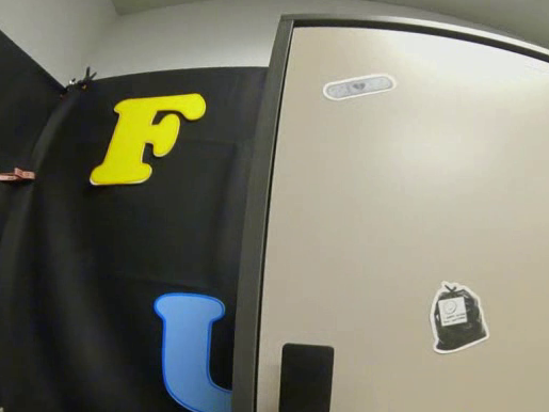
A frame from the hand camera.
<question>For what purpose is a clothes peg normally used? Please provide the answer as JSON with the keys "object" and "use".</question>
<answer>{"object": "clothes peg", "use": "fastening laundry to a line while it dries"}</answer>
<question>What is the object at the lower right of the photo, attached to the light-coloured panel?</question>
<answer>It is a sticker depicting a tied black bag with a white label.</answer>
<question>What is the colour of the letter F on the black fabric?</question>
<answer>Bright yellow</answer>
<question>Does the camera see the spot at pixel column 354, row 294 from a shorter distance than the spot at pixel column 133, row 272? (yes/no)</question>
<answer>Yes</answer>
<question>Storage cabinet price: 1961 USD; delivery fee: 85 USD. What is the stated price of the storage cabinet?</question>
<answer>The stated price of the storage cabinet is 1961 USD.</answer>
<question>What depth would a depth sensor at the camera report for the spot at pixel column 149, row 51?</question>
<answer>About 104.9 centimeters</answer>
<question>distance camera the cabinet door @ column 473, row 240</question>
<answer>About 20.5 centimeters</answer>
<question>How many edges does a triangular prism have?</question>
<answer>A triangular prism has nine edges.</answer>
